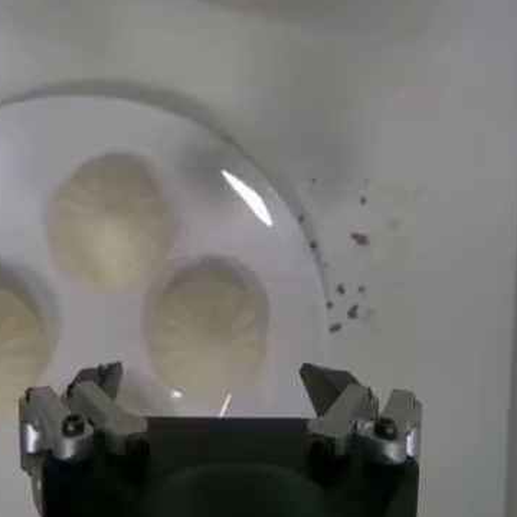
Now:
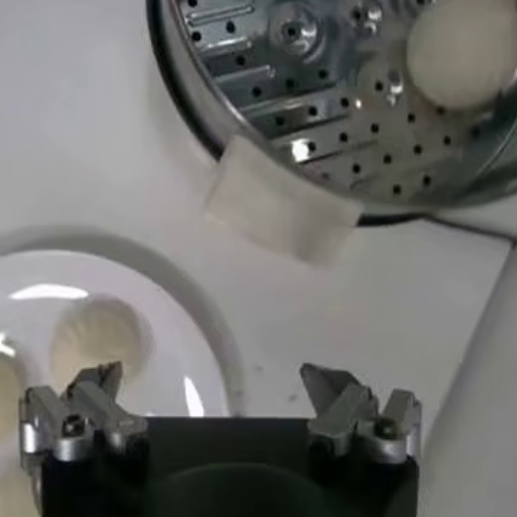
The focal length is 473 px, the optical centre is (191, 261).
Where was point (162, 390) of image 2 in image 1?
[211, 251]
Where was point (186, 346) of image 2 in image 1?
[220, 181]
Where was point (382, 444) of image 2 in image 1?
on the gripper
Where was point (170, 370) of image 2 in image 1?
[212, 221]
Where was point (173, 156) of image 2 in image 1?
out of view
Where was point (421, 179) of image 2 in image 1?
out of view
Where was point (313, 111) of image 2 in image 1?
out of view
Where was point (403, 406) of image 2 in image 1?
on the gripper
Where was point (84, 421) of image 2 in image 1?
on the gripper
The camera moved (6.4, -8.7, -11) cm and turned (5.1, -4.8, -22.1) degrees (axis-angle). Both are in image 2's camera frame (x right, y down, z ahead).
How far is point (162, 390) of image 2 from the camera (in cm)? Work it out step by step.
Match in image 1: (211, 251)
Lens distortion: small
With the camera's turn undone = (211, 251) rotated by (-5.1, 4.8, 22.1) degrees = (244, 308)
Disparity in x = 244 - 162 = 82 px
Pixels from centre = 244 - 191 = 53 px
Depth = (focal length × move right - pixels from centre × move ahead) / disparity = (473 × 6.4 - 53 × (-11)) / 82 = (3027.2 - (-583)) / 82 = 3610.2 / 82 = 44.0 cm
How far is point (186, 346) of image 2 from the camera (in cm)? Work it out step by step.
Match in image 1: (220, 181)
Lens distortion: small
With the camera's turn undone = (220, 181) rotated by (-5.1, 4.8, 22.1) degrees = (279, 246)
Disparity in y = 246 - 346 = -100 px
Pixels from centre = 246 - 261 = -15 px
Depth = (focal length × move down - pixels from centre × move ahead) / disparity = (473 × (-8.7) - (-15) × (-11)) / (-100) = (-4115.1 - 165) / (-100) = -4280.1 / (-100) = 42.8 cm
